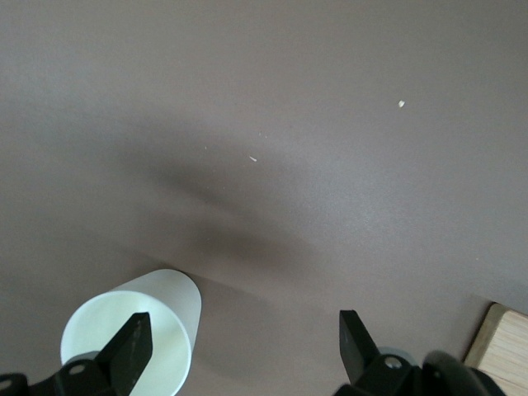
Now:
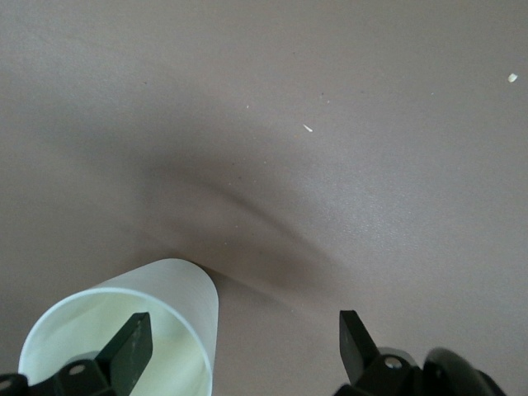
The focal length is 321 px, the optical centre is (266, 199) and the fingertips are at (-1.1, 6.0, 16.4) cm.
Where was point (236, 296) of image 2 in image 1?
[219, 296]
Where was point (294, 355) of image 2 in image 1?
[271, 338]
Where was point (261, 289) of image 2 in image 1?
[244, 287]
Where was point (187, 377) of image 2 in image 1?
[172, 367]
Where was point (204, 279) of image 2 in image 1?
[189, 284]
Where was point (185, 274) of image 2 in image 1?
[174, 281]
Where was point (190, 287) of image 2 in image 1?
[179, 291]
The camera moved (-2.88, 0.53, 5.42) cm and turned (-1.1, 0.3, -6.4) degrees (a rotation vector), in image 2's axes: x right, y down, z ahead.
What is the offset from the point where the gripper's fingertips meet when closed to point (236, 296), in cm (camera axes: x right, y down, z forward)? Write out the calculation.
In image 1: (219, 296)
Lens distortion: small
Without the rotation = (219, 296) rotated by (1.1, -0.3, 6.4) degrees = (207, 284)
Parallax in x = 207 - 236 = -29 px
Pixels from centre = 207 - 266 = -59 px
Depth = (focal length × move right - pixels from centre × move ahead) / parallax = (321 × (-2.88) - (-59) × 5.42) / (-29) = (-924.48 - (-319.78)) / (-29) = -604.7 / (-29) = 20.9 cm
Right of the camera = (x - centre x) × depth / focal length = (236 - 266) × 20.9 / 321 = -2.0 cm
Down from the camera = (y - centre y) × depth / focal length = (296 - 199) × 20.9 / 321 = 6.3 cm
From the fingertips = (right, down, depth) - fingertips = (-2.0, 6.3, 20.9) - (-1.1, 6.0, 16.4) = (-0.9, 0.3, 4.5) cm
Is that point where the fingertips would close? no
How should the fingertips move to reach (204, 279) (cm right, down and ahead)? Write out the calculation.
In image 1: (189, 284)
Lens distortion: small
Without the rotation = (189, 284) rotated by (1.1, -0.3, 6.4) degrees = (179, 268)
Parallax in x = 179 - 204 = -25 px
Pixels from centre = 179 - 266 = -87 px
Depth = (focal length × move right - pixels from centre × move ahead) / parallax = (321 × (-2.88) - (-87) × 5.42) / (-25) = (-924.48 - (-471.54)) / (-25) = -452.94 / (-25) = 18.1 cm
Right of the camera = (x - centre x) × depth / focal length = (204 - 266) × 18.1 / 321 = -3.5 cm
Down from the camera = (y - centre y) × depth / focal length = (279 - 199) × 18.1 / 321 = 4.5 cm
From the fingertips = (right, down, depth) - fingertips = (-3.5, 4.5, 18.1) - (-1.1, 6.0, 16.4) = (-2.4, -1.5, 1.7) cm
Is that point where the fingertips would close? no
